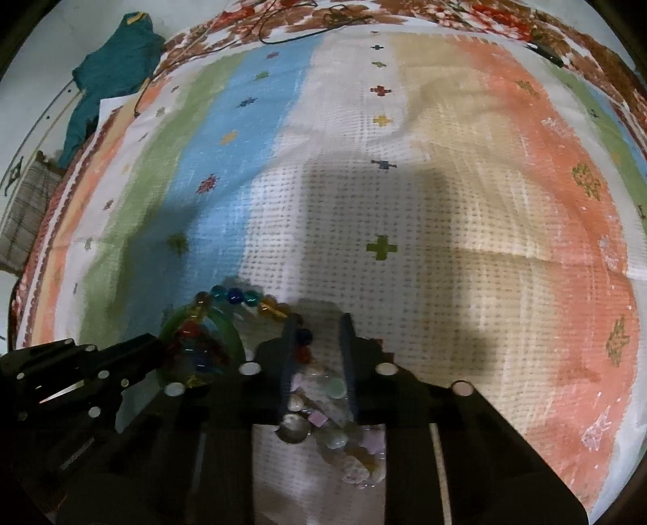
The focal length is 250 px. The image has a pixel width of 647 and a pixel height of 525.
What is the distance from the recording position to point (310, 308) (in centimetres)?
12.9

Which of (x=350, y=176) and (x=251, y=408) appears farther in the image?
(x=350, y=176)

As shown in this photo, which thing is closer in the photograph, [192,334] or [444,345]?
[444,345]

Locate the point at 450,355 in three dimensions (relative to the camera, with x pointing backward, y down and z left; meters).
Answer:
(-0.106, 0.045, -0.063)

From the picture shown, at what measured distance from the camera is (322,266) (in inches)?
5.31

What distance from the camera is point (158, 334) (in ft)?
0.49

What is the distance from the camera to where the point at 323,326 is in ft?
0.41

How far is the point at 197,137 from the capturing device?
0.22m

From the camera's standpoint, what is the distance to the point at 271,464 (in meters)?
0.10

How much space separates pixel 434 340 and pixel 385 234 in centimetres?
6.2

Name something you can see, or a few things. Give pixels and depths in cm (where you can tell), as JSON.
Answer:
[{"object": "striped cloth", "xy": [445, 201], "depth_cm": 13.0}, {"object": "teal cloth", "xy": [108, 68]}, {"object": "pale stone bracelet", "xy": [335, 440]}, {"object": "multicolour beads", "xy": [242, 297], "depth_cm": 13.3}]

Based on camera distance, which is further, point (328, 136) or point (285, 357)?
point (328, 136)

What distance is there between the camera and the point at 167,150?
0.753ft

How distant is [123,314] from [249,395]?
177 mm

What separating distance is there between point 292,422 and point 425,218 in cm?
13.2

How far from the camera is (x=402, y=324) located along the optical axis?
4.57 inches

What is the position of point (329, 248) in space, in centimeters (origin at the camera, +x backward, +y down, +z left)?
(-13.7, -0.9, -0.4)

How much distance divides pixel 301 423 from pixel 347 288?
7.6 centimetres
